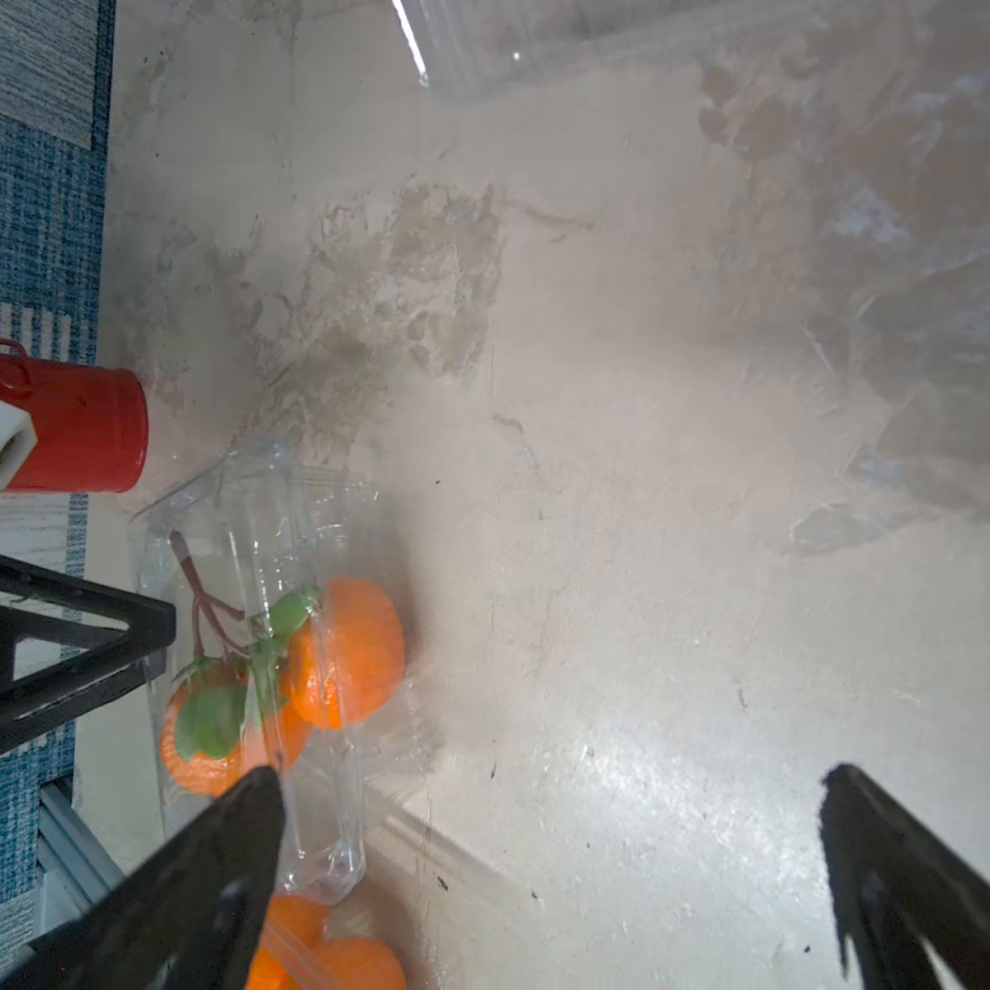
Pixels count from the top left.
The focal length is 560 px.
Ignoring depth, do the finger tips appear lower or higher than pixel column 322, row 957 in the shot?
In the shot, the finger tips appear higher than pixel column 322, row 957.

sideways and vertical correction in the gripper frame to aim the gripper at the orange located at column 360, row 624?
You'd move 89 mm left and 75 mm down.

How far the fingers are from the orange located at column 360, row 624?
Around 179 mm to the orange located at column 360, row 624.

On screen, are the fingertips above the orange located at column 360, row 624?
No.

